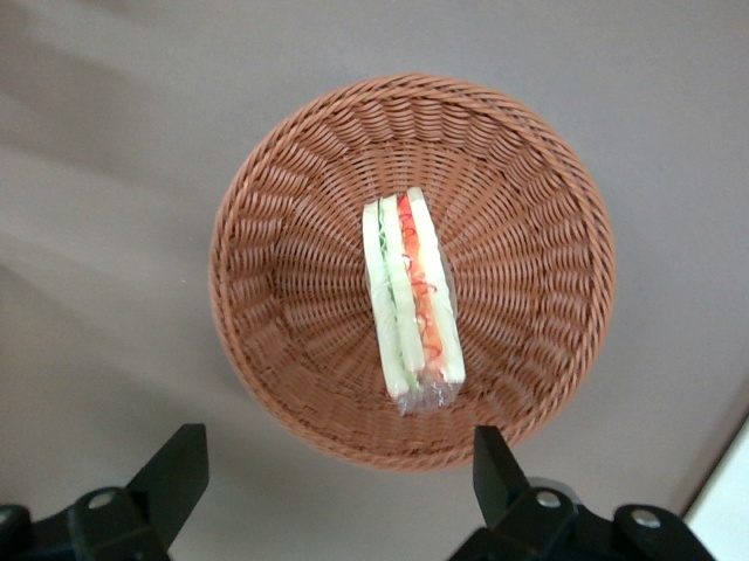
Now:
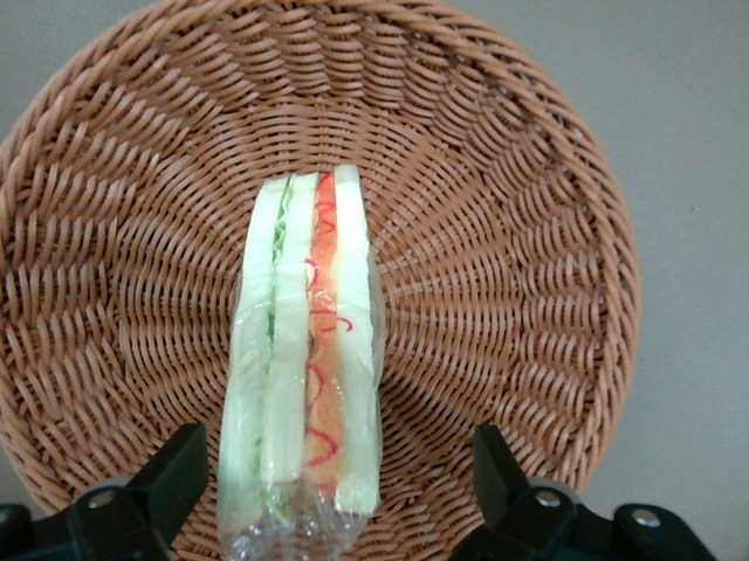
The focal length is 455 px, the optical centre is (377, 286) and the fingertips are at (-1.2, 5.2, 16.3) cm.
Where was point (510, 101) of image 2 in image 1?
[512, 132]
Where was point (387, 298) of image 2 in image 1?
[451, 266]
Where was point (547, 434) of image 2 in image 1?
[565, 339]
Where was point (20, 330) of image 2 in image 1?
[239, 318]
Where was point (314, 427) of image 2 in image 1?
[426, 344]
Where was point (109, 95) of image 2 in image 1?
[268, 173]
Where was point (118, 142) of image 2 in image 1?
[272, 197]
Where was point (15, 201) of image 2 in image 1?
[229, 245]
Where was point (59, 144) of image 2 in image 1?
[245, 208]
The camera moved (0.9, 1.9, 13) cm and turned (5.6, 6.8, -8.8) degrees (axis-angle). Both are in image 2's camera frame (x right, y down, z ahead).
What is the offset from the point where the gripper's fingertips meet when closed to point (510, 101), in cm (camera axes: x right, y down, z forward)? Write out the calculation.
Match in image 1: (512, 132)
Lens distortion: small
Corrected for the turn = (512, 132) rotated by (-5.6, -6.8, 8.8) degrees = (470, 201)
Shift in y = 201 − 101 = 100 px
Pixels from centre = 201 − 286 = -85 px
Depth = (focal length × move down − pixels from centre × move ahead) / shift = (455 × 1.9 − (-85) × 13) / 100 = (864.5 − (-1105)) / 100 = 1969.5 / 100 = 19.7 cm
Right of the camera = (x − centre x) × depth / focal length = (510 − 377) × 19.7 / 455 = 5.8 cm
Down from the camera = (y − centre y) × depth / focal length = (101 − 286) × 19.7 / 455 = -8.0 cm
From the fingertips = (right, down, depth) − fingertips = (5.8, -8.0, 19.7) − (-1.2, 5.2, 16.3) = (7.0, -13.2, 3.4) cm
If I closed now, would that point be between the fingertips? no
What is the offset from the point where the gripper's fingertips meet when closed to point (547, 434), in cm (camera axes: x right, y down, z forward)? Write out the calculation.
Match in image 1: (565, 339)
Lens distortion: small
Corrected for the turn = (565, 339) rotated by (-5.6, -6.8, 8.8) degrees = (494, 405)
Shift in x = 494 − 547 = -53 px
Pixels from centre = 494 − 377 = 117 px
Depth = (focal length × move right − pixels from centre × move ahead) / shift = (455 × 0.9 − 117 × 13) / (-53) = (409.5 − 1521) / (-53) = -1111.5 / (-53) = 21.0 cm
Right of the camera = (x − centre x) × depth / focal length = (547 − 377) × 21.0 / 455 = 7.8 cm
Down from the camera = (y − centre y) × depth / focal length = (434 − 286) × 21.0 / 455 = 6.8 cm
From the fingertips = (right, down, depth) − fingertips = (7.8, 6.8, 21.0) − (-1.2, 5.2, 16.3) = (9.0, 1.6, 4.7) cm
If I closed now, would that point be between the fingertips? no
